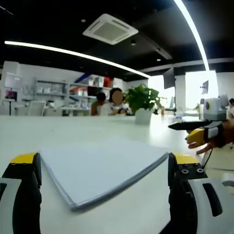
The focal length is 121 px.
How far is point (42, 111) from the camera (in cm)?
203.6
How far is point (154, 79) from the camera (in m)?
5.86
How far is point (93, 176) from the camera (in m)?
0.19
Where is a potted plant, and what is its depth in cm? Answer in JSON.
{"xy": [142, 103], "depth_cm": 91.7}
